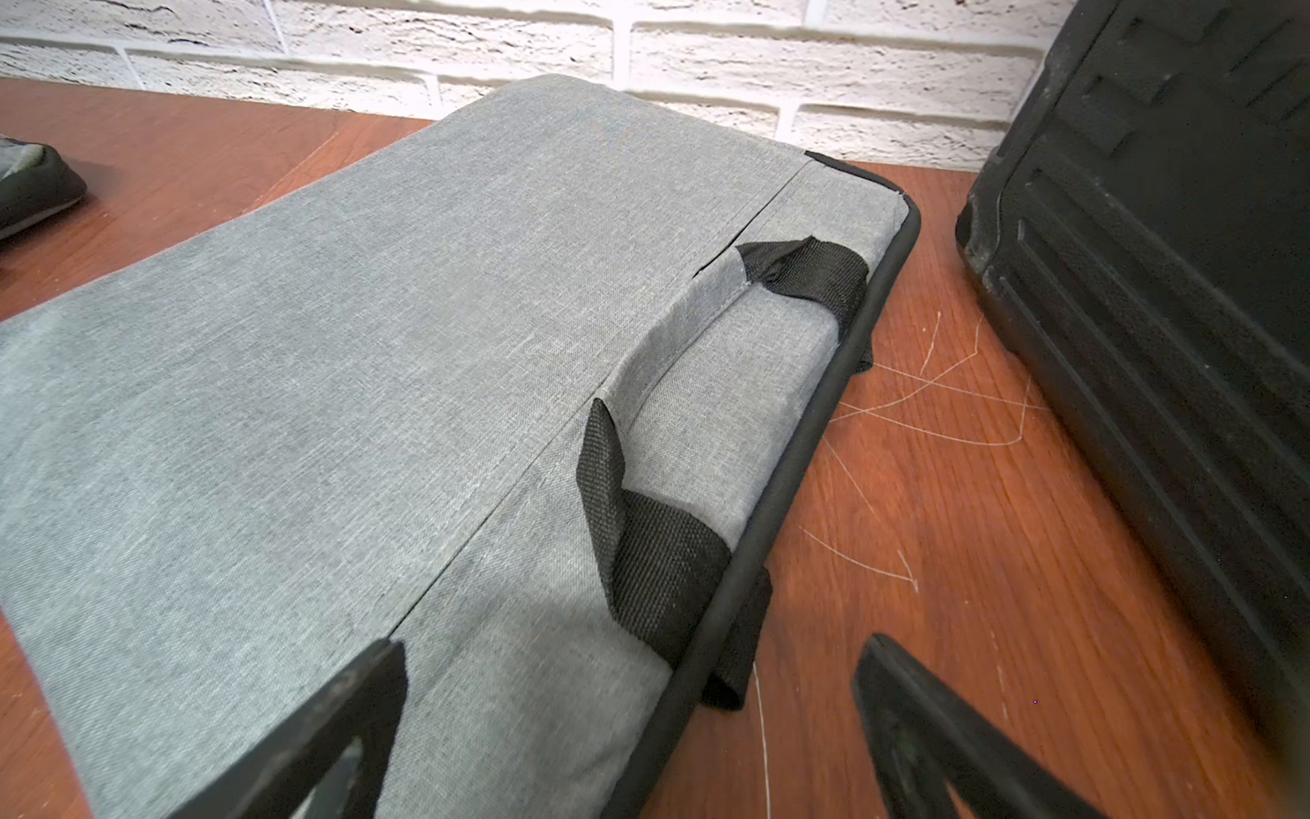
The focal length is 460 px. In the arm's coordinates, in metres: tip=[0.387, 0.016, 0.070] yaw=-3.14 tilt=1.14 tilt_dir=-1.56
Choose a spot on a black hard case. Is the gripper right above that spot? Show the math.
Black hard case: pixel (1169, 248)
Going straight down, the gripper lands at: (647, 695)
Gap right in the picture ≈ 0.180 m
Gap up in the picture ≈ 0.122 m
Picture right, in the arm's axes = (cos(yaw), sin(yaw)) = (cos(-3.14), sin(-3.14)) = (-1.000, -0.002)
Picture up, in the arm's axes = (-sin(yaw), cos(yaw)) = (0.002, -1.000)
Move = gap right · picture right + gap up · picture up = 0.180 · (-1.000, -0.002) + 0.122 · (0.002, -1.000) = (-0.180, -0.122) m
New position = tip + move = (0.387, 0.016) + (-0.180, -0.122) = (0.207, -0.106) m
Distance to move = √((-0.180)² + (-0.122)²) = 0.217 m
Lined up (within 0.02 m)? 0.217 ≥ 0.02, so no
